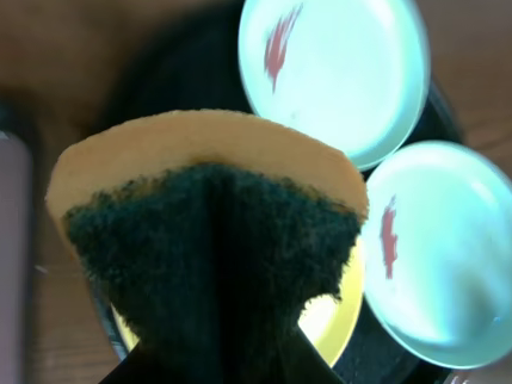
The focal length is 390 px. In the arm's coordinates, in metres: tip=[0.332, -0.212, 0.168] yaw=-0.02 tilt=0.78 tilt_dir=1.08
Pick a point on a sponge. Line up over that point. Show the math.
Sponge: at (211, 229)
Spot straight below the gripper: (113, 276)
Gap right in the image ≈ -0.014 m (measured parallel to the ground, though from here the point appears right of the landing spot)
Gap up in the image ≈ 0.017 m
Image right, in the arm's axes = (cos(yaw), sin(yaw)) = (cos(-0.02), sin(-0.02)) = (1.000, -0.020)
Image up, in the arm's axes = (-sin(yaw), cos(yaw)) = (0.020, 1.000)
Move = gap right · image right + gap up · image up = -0.014 · (1.000, -0.020) + 0.017 · (0.020, 1.000) = (-0.014, 0.017) m
New position = tip + move = (0.332, -0.212) + (-0.014, 0.017) = (0.318, -0.195) m
Length of the move = √((-0.014)² + 0.017²) = 0.022 m
Lined up before the move (within 0.02 m)? 0.022 ≥ 0.02, so no
